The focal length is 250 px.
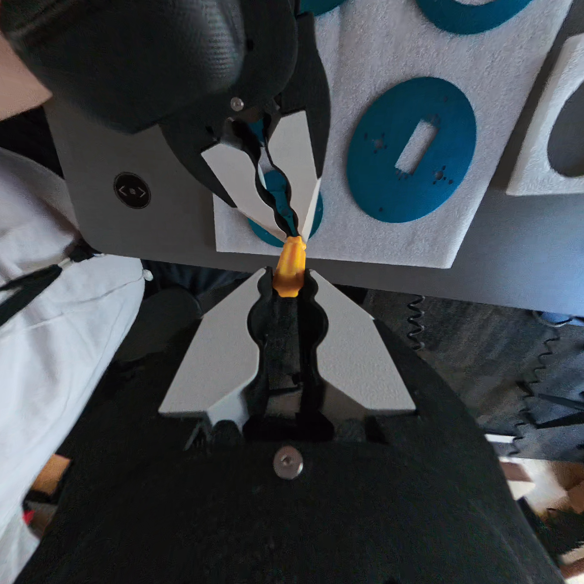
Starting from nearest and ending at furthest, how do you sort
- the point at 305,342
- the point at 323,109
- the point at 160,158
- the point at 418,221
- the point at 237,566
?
the point at 237,566
the point at 323,109
the point at 160,158
the point at 418,221
the point at 305,342

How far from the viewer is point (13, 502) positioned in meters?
0.249

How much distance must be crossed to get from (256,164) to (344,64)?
5.35 inches

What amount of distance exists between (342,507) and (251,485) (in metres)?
0.017

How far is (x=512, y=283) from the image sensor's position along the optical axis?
31.6cm

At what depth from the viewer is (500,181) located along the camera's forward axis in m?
0.252

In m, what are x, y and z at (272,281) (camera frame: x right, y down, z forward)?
(-0.011, -0.006, 0.134)

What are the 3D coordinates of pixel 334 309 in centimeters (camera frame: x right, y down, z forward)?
(1.7, 0.7, 10.0)

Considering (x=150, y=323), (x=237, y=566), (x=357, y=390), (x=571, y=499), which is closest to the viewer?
(x=237, y=566)

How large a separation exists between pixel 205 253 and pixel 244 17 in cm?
21.5

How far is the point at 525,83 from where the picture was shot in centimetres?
20.9

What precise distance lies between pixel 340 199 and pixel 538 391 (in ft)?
6.824

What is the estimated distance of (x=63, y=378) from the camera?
278 millimetres

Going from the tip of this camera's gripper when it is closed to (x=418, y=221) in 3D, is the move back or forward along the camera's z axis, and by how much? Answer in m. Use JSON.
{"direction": "forward", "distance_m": 0.116}

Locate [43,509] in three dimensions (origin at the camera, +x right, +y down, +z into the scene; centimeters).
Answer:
(-87.6, 76.7, 86.3)

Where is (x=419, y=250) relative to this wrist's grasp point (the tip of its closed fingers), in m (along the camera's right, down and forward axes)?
(0.151, -0.035, 0.134)

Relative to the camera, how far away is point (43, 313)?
10.46 inches

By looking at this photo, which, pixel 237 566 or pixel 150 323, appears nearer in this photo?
pixel 237 566

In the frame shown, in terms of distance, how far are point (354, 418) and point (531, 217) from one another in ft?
1.131

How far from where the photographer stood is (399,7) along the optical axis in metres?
0.184

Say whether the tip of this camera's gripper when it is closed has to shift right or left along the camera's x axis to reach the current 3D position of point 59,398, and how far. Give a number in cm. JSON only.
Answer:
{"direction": "left", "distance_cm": 26.0}

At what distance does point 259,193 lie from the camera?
0.165 meters

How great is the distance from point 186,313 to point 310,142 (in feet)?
1.297

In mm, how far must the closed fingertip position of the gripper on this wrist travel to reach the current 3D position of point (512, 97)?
257

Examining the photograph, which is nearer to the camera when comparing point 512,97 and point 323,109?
point 323,109

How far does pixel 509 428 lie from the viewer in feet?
5.747

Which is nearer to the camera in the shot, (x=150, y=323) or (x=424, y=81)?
(x=424, y=81)
